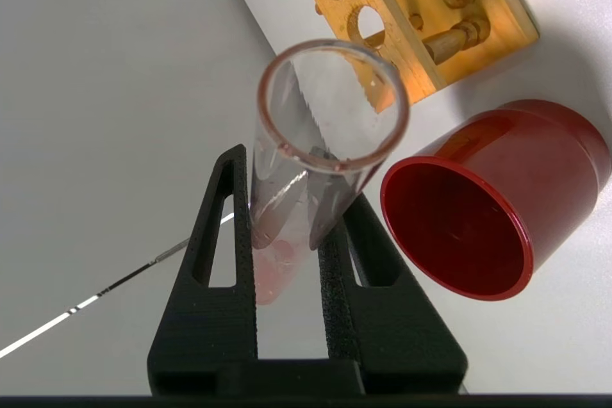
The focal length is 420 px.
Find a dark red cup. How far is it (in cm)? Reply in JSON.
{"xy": [526, 195], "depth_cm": 17.8}
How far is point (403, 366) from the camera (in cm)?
6.7
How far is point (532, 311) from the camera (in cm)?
30.9
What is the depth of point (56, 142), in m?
0.34
